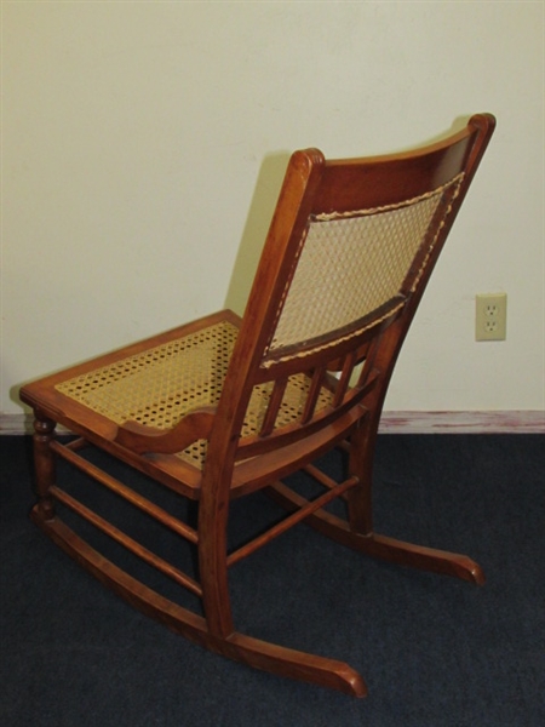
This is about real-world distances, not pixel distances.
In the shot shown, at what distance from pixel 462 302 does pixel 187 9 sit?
0.80m

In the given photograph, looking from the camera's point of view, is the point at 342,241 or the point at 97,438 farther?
the point at 97,438

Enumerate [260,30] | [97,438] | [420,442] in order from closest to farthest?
[97,438] → [260,30] → [420,442]

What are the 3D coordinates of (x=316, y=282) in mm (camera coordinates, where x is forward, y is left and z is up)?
(1005, -53, 96)

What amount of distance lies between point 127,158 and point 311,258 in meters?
0.84

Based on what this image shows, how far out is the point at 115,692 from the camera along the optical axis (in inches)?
52.0

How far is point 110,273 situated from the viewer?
5.90 ft

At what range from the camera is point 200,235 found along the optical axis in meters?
1.75

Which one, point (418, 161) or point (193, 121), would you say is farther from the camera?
point (193, 121)

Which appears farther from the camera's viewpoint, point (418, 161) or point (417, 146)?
point (417, 146)

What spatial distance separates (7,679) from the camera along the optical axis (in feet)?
4.41

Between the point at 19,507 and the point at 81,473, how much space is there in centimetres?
15

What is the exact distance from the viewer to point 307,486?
1.78m

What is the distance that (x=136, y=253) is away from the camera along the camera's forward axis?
177 centimetres

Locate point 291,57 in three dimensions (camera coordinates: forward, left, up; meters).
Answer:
(1.57, -0.03, 0.57)

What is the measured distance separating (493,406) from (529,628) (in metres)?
0.61

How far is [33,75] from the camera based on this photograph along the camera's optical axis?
5.27 ft

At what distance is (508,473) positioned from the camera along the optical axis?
1.79 metres

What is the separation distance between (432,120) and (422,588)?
2.86 ft

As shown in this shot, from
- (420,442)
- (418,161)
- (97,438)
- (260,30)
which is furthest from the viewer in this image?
(420,442)

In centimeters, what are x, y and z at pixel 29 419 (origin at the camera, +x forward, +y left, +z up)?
(195, 56, -13)

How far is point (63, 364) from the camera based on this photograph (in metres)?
1.91

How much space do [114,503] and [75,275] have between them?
19.3 inches
